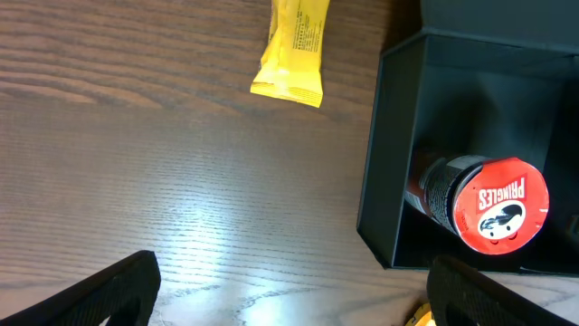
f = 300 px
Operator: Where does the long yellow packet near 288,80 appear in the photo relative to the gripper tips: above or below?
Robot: above
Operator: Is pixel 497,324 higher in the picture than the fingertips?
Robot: nope
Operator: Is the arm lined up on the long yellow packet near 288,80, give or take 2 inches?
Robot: yep
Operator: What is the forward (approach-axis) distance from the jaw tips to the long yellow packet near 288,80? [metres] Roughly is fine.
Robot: 0.19 metres
